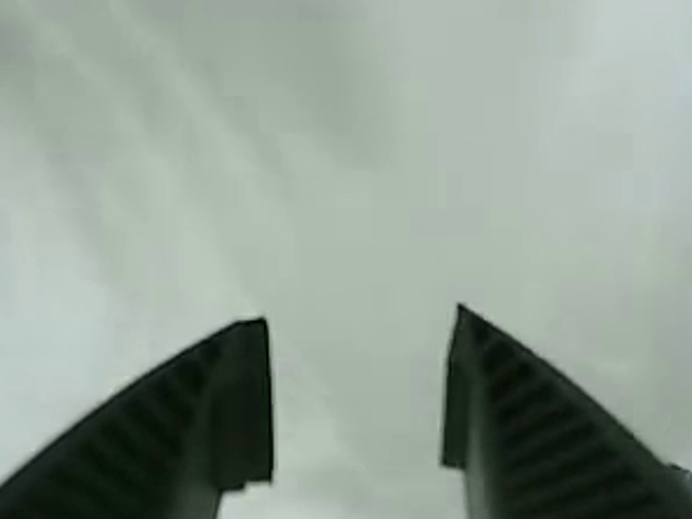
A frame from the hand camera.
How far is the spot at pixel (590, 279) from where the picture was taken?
about 17.3 cm
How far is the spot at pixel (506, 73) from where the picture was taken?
about 15.7 cm
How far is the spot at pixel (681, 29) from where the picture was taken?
about 15.4 cm
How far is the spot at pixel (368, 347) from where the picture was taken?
about 17.8 cm
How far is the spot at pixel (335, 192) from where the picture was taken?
about 16.5 cm
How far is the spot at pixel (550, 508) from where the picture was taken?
about 9.6 cm
